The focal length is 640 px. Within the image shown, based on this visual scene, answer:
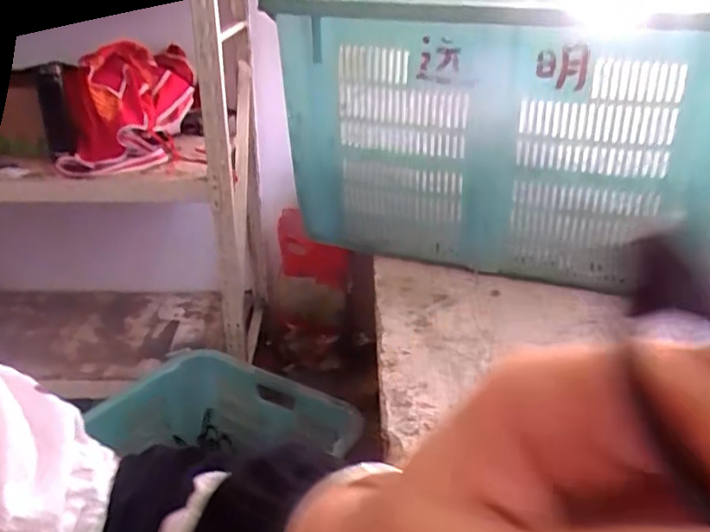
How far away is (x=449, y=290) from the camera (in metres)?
1.006

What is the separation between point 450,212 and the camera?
38.15 inches

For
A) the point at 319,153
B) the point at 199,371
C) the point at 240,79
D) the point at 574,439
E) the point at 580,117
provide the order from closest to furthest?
the point at 574,439 → the point at 580,117 → the point at 319,153 → the point at 199,371 → the point at 240,79

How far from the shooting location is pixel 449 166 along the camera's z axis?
35.93 inches

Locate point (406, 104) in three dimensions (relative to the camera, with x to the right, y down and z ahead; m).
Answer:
(0.073, -0.229, 0.904)

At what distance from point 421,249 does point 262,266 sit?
1399 mm

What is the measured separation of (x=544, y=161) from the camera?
899 millimetres

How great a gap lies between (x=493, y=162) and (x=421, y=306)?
9.09 inches

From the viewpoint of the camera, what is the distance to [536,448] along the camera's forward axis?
0.452 feet

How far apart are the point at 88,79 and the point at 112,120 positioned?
0.379 feet

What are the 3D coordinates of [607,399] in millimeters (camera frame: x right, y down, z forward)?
(51, 27, 129)

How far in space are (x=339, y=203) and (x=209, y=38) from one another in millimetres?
613

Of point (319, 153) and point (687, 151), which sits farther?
point (319, 153)

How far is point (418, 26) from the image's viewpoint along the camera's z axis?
824mm

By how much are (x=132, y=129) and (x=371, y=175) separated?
0.959m

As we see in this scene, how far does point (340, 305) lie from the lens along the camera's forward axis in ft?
7.115

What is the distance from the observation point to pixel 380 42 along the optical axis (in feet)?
2.855

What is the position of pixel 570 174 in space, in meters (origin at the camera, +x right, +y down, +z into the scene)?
(0.301, -0.127, 0.892)

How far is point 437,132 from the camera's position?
90.7 cm

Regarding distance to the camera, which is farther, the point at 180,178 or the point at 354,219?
the point at 180,178

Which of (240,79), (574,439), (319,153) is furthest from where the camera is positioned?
(240,79)

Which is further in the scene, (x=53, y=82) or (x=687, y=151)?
(x=53, y=82)

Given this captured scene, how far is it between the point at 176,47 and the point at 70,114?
33.5cm
